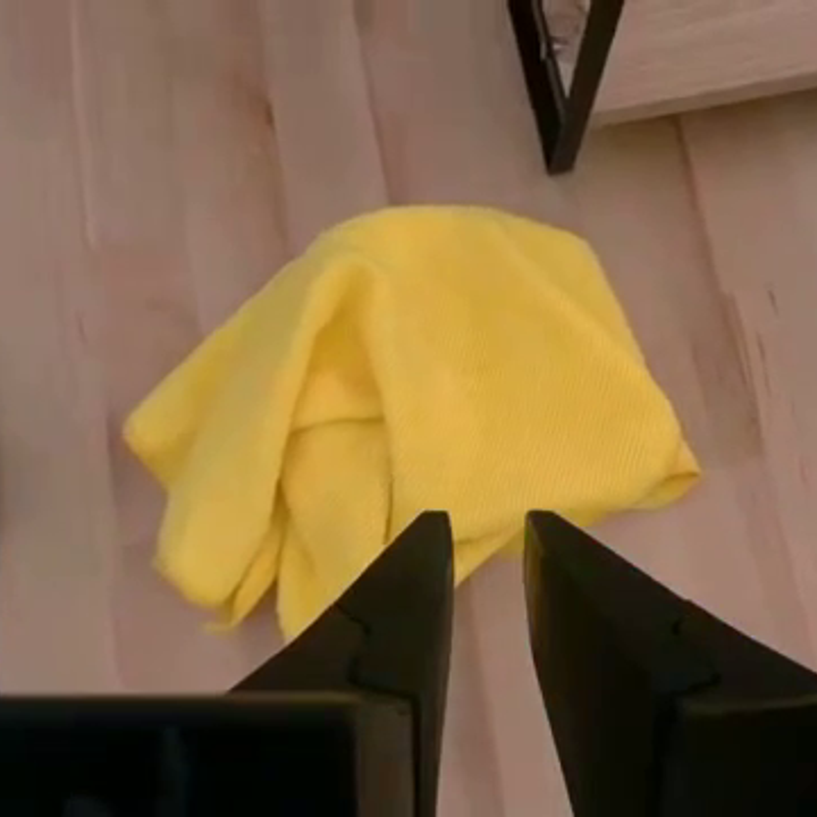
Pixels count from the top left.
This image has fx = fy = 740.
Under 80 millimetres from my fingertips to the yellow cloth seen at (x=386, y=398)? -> No
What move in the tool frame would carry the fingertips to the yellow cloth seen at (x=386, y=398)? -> Left by 26 millimetres, down by 34 millimetres, forward by 159 millimetres
